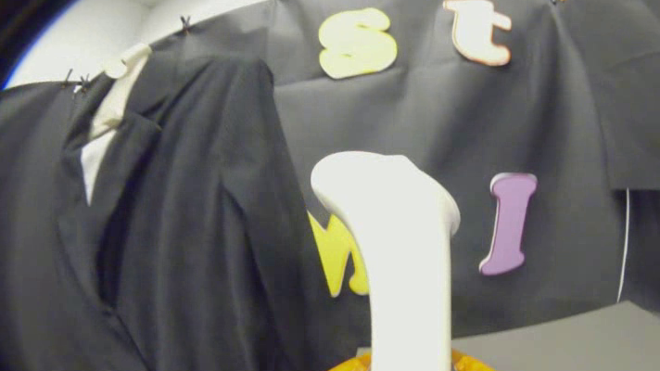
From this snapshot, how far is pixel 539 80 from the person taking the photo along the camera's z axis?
622mm

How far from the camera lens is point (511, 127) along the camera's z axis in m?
0.646

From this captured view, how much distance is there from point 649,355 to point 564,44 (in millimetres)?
936

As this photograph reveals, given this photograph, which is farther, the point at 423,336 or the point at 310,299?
the point at 310,299

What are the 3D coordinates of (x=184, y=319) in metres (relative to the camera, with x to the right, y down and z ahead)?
(-0.147, 0.129, 0.229)

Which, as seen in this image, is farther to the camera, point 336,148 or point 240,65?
point 336,148

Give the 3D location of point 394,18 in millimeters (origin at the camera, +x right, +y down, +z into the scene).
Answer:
(129, -549, 700)

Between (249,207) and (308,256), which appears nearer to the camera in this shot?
(249,207)

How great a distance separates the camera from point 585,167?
0.585 m

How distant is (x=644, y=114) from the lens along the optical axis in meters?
0.376

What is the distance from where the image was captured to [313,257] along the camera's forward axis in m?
0.293

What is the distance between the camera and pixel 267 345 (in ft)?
0.747

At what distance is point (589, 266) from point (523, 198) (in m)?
0.333

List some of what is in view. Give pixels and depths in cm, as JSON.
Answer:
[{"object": "dark black suit jacket", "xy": [185, 266], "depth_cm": 23.7}, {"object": "flat grey box-like bench", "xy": [611, 368], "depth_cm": 17.9}, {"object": "cream-white plastic wand", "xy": [405, 341], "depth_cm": 9.7}]

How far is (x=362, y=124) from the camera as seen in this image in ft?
2.301

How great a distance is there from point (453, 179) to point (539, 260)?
36.5 cm

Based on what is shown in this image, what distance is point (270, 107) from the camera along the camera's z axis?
0.291 m

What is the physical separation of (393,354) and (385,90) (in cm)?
69.7
